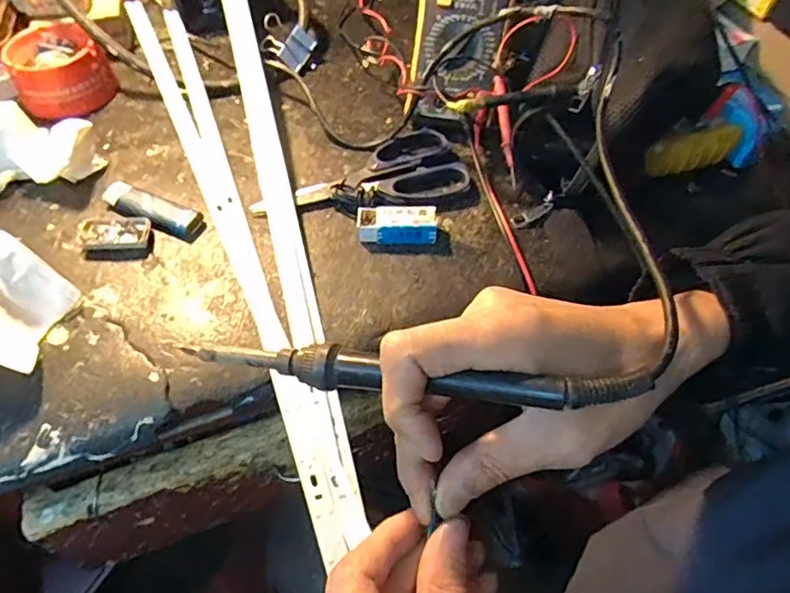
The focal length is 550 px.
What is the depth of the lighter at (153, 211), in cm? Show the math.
Edge pixels: (105, 190), (200, 230)
Real size ≈ 8.2 cm
Size in the image = sqrt((200 - 105)^2 + (230 - 190)^2) = 103 px
Distance = focal length * real size / size in the image = 550 * 8.2 / 103 = 43.8 cm
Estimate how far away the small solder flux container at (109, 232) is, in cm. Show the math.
Edge pixels: (77, 235), (150, 233)
Real size ≈ 5.7 cm
Size in the image = sqrt((150 - 77)^2 + (235 - 233)^2) = 73 px
Distance = focal length * real size / size in the image = 550 * 5.7 / 73 = 42.9 cm
